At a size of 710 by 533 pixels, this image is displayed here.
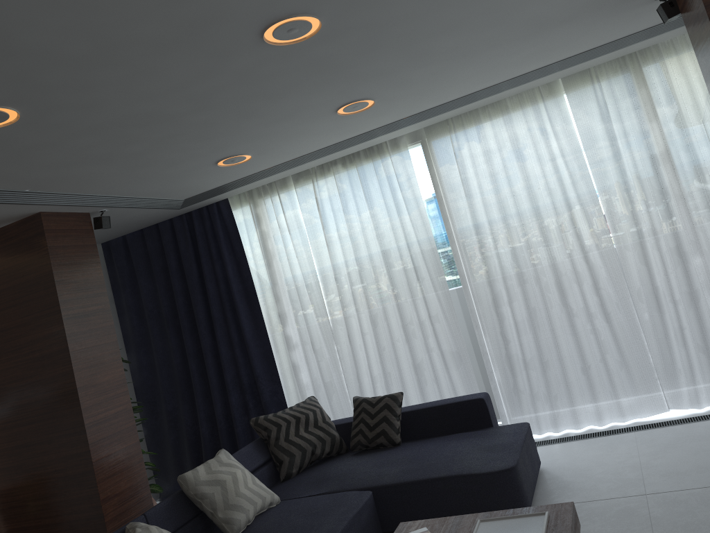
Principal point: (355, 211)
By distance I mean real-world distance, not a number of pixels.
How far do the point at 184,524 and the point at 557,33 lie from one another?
11.4ft

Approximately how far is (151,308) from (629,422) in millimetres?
4294

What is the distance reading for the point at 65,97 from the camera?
2616 millimetres

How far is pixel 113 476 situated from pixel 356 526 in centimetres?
196

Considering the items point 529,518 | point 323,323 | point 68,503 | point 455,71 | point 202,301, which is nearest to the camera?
point 529,518

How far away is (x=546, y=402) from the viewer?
466cm

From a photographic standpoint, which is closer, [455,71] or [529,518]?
[529,518]

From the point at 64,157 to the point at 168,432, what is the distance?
3.47m

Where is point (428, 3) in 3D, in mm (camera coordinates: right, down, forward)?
(319, -905, 2669)

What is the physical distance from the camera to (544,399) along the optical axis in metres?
4.67

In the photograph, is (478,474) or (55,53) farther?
(478,474)

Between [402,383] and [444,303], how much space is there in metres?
0.76

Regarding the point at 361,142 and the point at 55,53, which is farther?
the point at 361,142

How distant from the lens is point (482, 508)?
11.1 ft

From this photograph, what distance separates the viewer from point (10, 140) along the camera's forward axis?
9.57 ft

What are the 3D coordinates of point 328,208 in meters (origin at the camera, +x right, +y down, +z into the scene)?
(-0.24, -0.03, 5.42)

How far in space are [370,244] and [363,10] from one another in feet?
9.53

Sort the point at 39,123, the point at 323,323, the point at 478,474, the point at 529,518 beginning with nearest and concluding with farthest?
1. the point at 529,518
2. the point at 39,123
3. the point at 478,474
4. the point at 323,323

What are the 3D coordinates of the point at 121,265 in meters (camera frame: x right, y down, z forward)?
(-2.32, 0.53, 6.08)

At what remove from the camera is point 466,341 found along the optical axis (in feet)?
16.5

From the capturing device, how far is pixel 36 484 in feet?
14.1

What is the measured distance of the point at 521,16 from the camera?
3.12 metres

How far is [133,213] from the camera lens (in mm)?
5209
